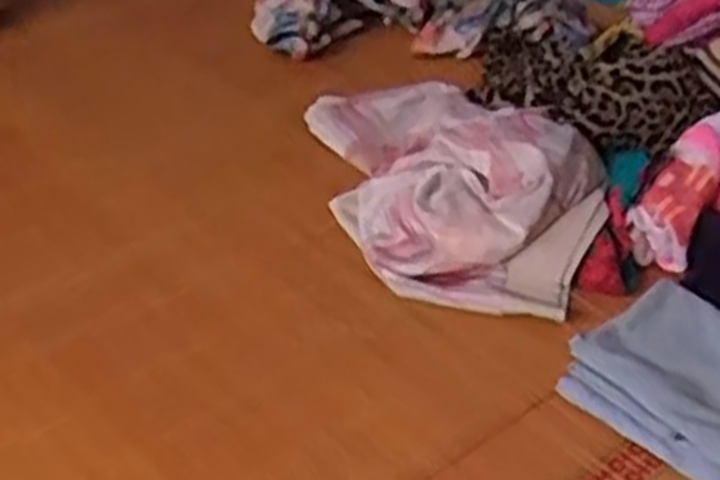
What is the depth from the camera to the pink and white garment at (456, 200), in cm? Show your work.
Opposite edges: (329, 207), (607, 209)
True size across the line of sight ≈ 23.1 cm
Apparent size = √((607 − 329)² + (209 − 207)²) = 278 px
Focal length ≈ 1040 px
Distance = focal length × true size / apparent size = 1040 × 23.1 / 278 = 86.4 cm
